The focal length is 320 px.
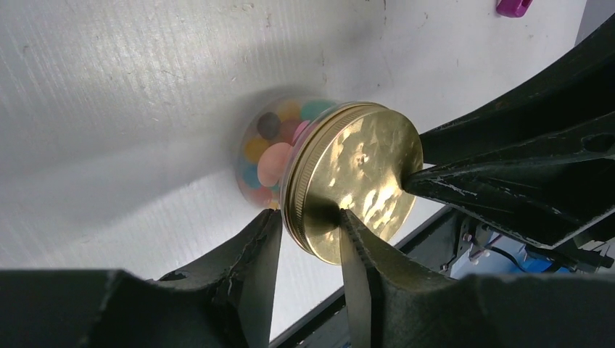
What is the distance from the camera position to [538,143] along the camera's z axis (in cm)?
13.4

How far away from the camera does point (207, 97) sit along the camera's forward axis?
0.154 m

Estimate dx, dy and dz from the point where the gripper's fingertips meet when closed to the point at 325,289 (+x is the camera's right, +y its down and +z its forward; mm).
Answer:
(10, 80, 127)

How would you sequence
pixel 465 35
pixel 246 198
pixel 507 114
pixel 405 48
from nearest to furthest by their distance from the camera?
pixel 507 114 → pixel 246 198 → pixel 405 48 → pixel 465 35

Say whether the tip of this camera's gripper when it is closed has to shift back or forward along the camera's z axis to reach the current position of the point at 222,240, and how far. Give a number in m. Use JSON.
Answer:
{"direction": "forward", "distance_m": 0.038}

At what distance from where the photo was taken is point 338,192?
140 millimetres

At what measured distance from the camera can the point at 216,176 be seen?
0.564 feet

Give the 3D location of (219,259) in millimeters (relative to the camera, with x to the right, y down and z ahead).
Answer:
(-26, 22, 83)

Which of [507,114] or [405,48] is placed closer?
[507,114]

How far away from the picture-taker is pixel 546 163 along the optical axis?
0.429 ft

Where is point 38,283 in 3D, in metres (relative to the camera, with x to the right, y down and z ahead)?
(-0.028, 0.010, 0.030)

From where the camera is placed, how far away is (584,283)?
31 millimetres

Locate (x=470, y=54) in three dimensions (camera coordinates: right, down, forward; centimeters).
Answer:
(15.3, -12.4, 30.6)

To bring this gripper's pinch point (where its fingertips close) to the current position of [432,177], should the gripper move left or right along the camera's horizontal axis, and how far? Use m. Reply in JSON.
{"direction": "right", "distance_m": 0.060}

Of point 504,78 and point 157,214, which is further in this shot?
point 504,78

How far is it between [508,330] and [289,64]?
6.83 inches

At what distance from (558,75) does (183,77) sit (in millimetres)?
176

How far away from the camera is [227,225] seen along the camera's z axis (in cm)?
18.7

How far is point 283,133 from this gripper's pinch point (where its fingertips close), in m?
0.049

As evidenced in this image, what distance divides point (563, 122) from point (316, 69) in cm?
13.4

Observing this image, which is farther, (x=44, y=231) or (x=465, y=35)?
(x=465, y=35)

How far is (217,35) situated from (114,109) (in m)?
0.058

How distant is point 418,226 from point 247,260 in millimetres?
321

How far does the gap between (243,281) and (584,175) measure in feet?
0.516

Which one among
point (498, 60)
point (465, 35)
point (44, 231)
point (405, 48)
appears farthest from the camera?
point (498, 60)

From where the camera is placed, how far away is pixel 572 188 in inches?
5.75

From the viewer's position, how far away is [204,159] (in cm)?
16.4
